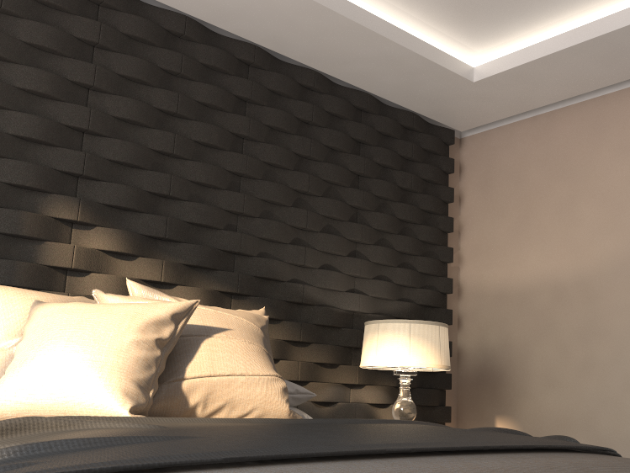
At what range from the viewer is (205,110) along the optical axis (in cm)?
368

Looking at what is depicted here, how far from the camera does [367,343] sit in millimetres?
3679

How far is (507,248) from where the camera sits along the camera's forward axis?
455cm

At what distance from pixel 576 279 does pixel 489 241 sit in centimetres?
69

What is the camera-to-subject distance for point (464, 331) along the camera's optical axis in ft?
15.4

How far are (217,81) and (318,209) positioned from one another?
2.78ft

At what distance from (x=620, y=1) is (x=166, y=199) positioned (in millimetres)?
2396

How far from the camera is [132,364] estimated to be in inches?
80.0

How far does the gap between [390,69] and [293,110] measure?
1.93 ft

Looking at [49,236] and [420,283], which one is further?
[420,283]

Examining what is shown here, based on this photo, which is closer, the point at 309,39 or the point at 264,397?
the point at 264,397

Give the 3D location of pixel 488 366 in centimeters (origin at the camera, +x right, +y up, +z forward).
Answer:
(107, -81, 450)

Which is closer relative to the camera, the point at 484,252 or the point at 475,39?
the point at 475,39

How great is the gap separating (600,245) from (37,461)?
3.51 m

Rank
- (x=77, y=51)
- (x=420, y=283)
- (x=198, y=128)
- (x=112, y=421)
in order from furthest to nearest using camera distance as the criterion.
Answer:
(x=420, y=283)
(x=198, y=128)
(x=77, y=51)
(x=112, y=421)

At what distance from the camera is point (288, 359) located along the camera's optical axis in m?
3.79

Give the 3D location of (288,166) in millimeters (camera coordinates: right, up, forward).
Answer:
(-133, 369, 3925)

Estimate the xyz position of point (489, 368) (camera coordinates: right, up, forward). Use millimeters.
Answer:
(1076, -815, 4493)

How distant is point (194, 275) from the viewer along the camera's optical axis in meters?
3.51

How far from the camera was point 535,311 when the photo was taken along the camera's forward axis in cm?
430

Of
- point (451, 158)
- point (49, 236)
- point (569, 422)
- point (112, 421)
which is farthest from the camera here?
point (451, 158)

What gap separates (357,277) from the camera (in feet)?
13.7

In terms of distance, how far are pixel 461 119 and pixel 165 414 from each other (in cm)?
313
